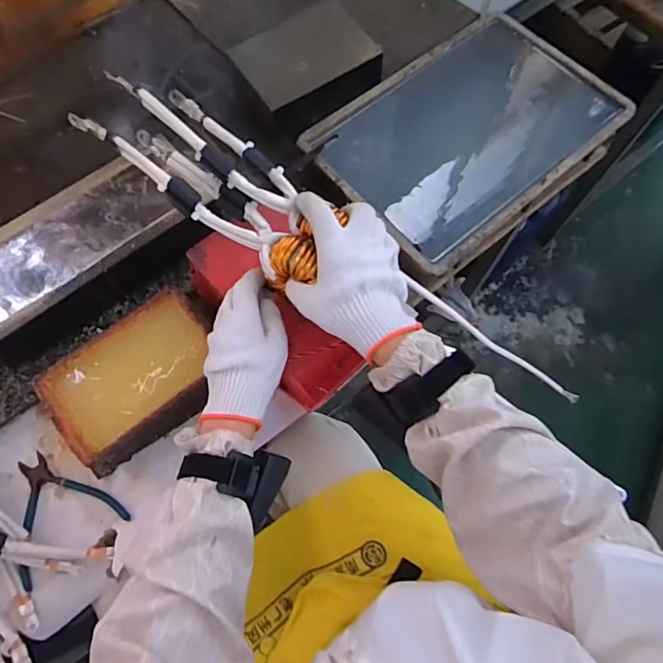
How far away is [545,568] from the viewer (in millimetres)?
293

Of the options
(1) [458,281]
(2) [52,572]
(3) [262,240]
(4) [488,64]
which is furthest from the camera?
(1) [458,281]

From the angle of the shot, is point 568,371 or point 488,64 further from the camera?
point 568,371

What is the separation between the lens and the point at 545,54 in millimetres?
749

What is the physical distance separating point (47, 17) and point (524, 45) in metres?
0.825

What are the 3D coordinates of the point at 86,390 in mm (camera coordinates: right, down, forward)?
(-289, 70, 552)

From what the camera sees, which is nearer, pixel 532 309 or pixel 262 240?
pixel 262 240

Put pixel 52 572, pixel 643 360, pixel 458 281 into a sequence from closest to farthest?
1. pixel 52 572
2. pixel 458 281
3. pixel 643 360

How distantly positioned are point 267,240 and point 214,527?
25.9 centimetres

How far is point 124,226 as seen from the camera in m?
0.604

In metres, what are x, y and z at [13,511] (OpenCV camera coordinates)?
(-0.371, 0.209, 0.546)

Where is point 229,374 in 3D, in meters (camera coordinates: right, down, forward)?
(-0.093, 0.039, 0.428)

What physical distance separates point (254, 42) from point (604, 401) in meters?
1.550

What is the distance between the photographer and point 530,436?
0.349 metres

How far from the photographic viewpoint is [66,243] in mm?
596

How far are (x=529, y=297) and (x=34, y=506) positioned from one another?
1490 millimetres

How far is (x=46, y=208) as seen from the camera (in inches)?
24.39

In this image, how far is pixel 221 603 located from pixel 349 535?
22.7 cm

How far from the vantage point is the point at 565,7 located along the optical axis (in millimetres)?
1972

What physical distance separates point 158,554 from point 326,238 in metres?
0.282

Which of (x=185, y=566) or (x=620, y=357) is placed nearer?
(x=185, y=566)

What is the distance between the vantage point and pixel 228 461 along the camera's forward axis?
39.2 centimetres

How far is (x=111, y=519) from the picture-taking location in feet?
1.823
